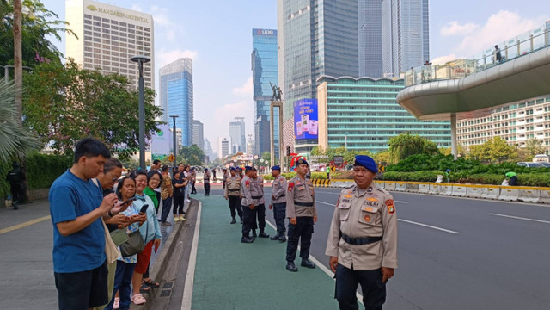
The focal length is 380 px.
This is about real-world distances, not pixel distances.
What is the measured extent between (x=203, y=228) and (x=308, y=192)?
5.58m

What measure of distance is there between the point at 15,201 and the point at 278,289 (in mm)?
13395

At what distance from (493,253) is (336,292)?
195 inches

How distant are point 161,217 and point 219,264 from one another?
4833 mm

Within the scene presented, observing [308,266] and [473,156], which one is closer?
[308,266]

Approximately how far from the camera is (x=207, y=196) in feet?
78.1

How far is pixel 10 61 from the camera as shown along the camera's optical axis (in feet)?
70.1

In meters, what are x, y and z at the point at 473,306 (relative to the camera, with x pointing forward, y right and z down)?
(4.45, 2.34, 1.79)

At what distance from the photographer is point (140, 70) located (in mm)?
13266

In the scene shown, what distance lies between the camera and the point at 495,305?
4.48 m

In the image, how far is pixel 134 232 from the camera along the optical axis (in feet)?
13.7

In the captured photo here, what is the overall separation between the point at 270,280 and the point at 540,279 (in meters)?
3.88

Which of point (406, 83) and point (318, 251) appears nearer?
point (318, 251)

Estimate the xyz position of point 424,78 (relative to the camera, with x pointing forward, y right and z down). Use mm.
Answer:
(30078, 11955, -6063)

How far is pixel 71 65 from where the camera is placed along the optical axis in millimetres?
19281

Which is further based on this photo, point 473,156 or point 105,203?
point 473,156

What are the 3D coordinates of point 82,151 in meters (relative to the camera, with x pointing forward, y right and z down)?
(2.65, -1.36, -0.03)

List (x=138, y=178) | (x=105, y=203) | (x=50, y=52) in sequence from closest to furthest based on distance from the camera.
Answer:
(x=105, y=203), (x=138, y=178), (x=50, y=52)

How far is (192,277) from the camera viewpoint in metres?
5.98

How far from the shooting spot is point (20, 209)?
46.9 feet

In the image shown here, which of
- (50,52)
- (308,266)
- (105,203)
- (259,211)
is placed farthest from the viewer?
(50,52)

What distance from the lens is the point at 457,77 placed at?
92.5ft

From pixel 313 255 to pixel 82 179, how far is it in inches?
212
